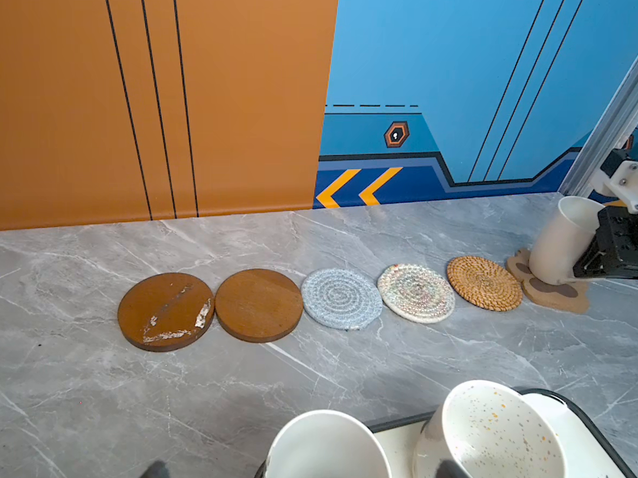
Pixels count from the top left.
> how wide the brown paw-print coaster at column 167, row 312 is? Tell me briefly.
Approximately 4.2 inches.
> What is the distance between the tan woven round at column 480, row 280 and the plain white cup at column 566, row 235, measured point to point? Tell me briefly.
Around 4.6 inches.
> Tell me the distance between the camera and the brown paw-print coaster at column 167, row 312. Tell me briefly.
Around 16.8 inches.
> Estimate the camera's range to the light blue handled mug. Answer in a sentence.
The camera is 11.6 inches from the light blue handled mug.
